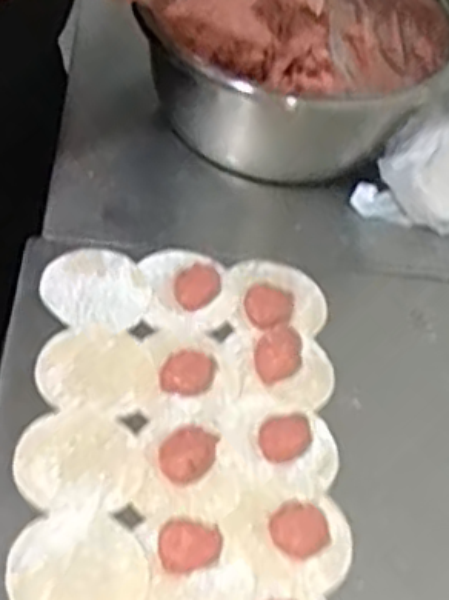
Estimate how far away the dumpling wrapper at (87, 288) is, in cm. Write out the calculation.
Opposite edges: (38, 290), (149, 290)
Actual size ≈ 8.7 cm
Size in pixels = 149 - 38 = 111 px
Focal length ≈ 940 px
Depth = focal length * actual size / size in pixels = 940 * 8.7 / 111 = 73.7 cm
